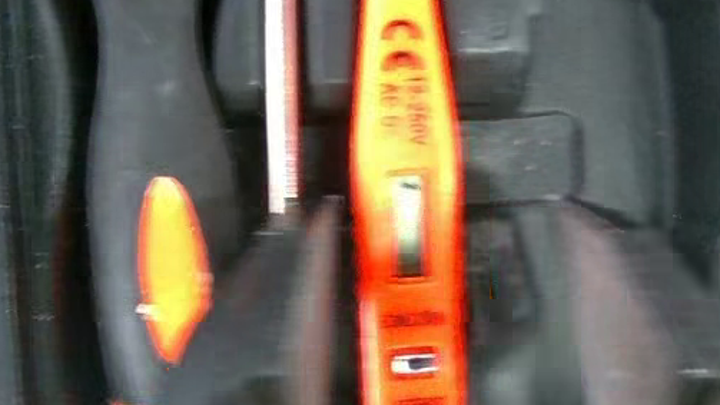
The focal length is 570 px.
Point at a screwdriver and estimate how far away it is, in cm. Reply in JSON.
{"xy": [405, 148], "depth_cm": 9.2}
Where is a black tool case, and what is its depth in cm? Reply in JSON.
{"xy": [641, 69], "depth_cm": 11.6}
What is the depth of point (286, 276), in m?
0.085
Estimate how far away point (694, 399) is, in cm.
6.3
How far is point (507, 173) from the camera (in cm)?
10.6
